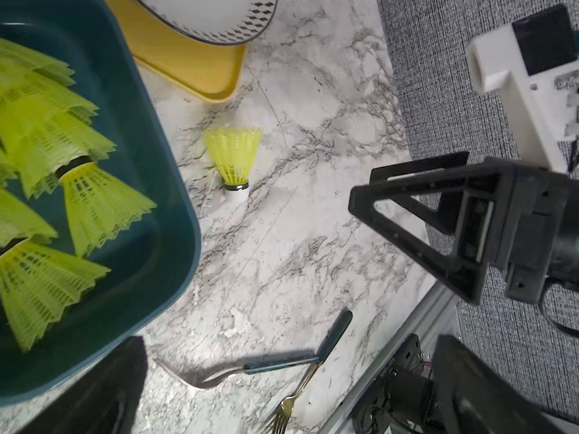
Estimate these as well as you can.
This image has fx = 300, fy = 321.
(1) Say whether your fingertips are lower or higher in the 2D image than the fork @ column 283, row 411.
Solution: In the 2D image, the fingertips appear higher than the fork @ column 283, row 411.
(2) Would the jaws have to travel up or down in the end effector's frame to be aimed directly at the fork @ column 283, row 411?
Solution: For pointing at the fork @ column 283, row 411, the required vertical shift in the gripper's own frame is down.
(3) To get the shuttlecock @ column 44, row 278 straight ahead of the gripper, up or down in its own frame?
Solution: It's down in the gripper's frame.
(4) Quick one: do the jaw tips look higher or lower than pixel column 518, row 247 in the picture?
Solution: In the picture, the jaw tips appear lower than pixel column 518, row 247.
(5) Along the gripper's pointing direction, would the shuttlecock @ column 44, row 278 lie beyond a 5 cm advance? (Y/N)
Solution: Y
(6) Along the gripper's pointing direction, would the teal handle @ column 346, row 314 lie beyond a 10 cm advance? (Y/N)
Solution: Y
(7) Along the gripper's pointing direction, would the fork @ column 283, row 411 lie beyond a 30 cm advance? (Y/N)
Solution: N
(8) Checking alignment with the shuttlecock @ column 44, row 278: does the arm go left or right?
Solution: Pretty sure it's left.
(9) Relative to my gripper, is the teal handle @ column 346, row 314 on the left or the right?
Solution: I'm going with right.
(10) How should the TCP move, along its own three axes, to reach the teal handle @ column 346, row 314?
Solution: Shift 9.2 cm right, 28.2 cm down and 25.2 cm forward.
